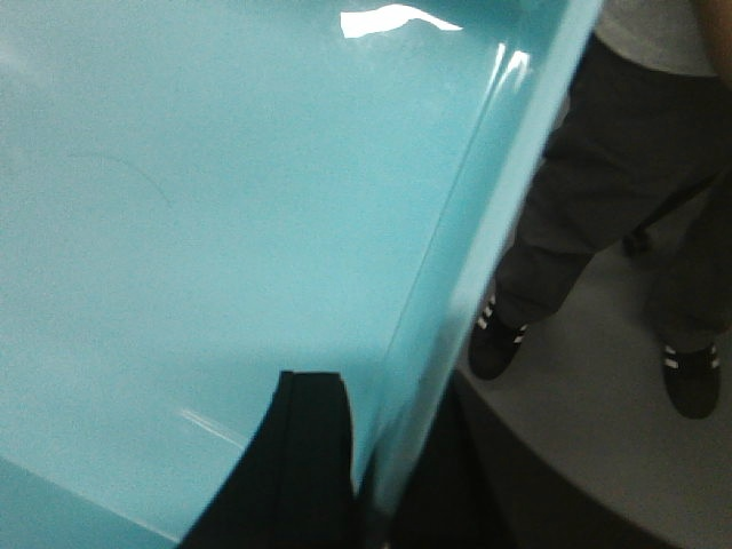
Find the real distance, not the image one, between point x=650, y=172 and the person seen at x=595, y=195. Tell me briefly.
Answer: Between point x=650, y=172 and the person seen at x=595, y=195, the distance is 7.5 cm.
how about the person seen at x=595, y=195, is it farther than 40 cm from the camera
Answer: Yep.
Point x=408, y=439 closer than 20 cm to the lens?
Answer: Yep.
